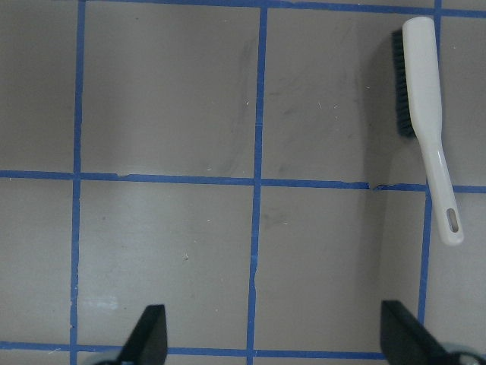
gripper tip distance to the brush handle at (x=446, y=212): 0.329 m.
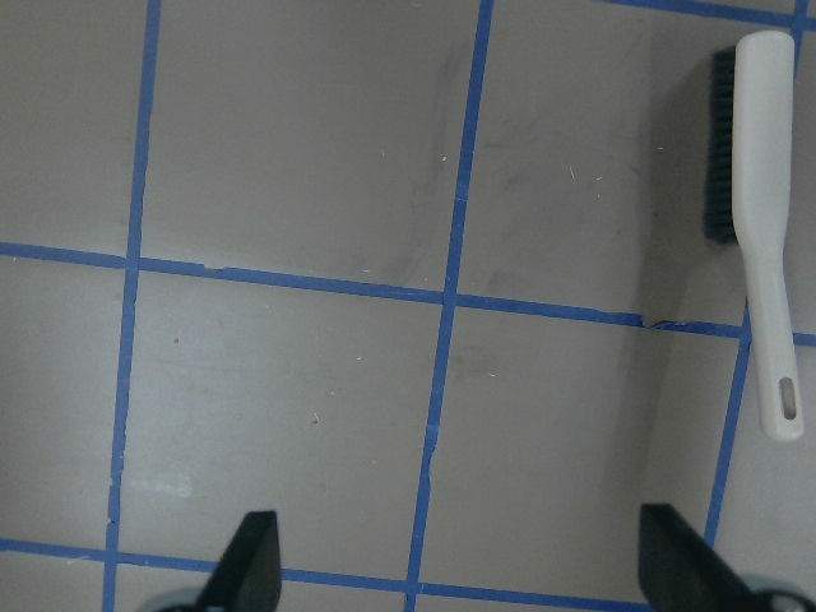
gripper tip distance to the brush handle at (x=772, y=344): 0.327 m.
